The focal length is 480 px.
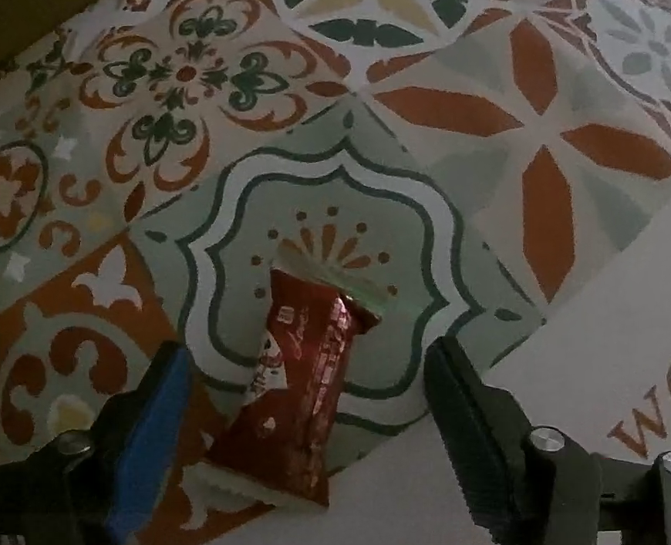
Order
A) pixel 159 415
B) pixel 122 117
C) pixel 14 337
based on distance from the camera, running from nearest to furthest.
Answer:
pixel 159 415 < pixel 14 337 < pixel 122 117

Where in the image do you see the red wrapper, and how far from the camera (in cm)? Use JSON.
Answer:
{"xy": [301, 403], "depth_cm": 11.0}

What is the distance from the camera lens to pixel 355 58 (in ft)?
0.549

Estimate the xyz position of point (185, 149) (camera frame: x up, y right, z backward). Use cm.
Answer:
(4.3, -5.3, -15.8)

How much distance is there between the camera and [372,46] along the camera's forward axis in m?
0.169

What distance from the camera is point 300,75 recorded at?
16.6cm

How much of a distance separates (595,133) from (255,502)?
0.165 m

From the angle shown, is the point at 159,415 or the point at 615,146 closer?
the point at 159,415

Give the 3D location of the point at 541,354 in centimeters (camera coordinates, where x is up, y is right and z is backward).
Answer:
(-2.5, 6.0, -12.8)

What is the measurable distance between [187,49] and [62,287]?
109 millimetres

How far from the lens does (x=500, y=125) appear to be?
6.04 inches

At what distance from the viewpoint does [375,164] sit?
15.1 centimetres

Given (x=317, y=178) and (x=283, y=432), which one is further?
(x=317, y=178)

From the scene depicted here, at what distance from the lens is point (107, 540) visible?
63mm

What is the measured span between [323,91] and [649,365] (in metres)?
0.146

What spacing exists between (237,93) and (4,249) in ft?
0.360

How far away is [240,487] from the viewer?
0.371ft

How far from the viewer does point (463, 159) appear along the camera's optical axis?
0.492 ft
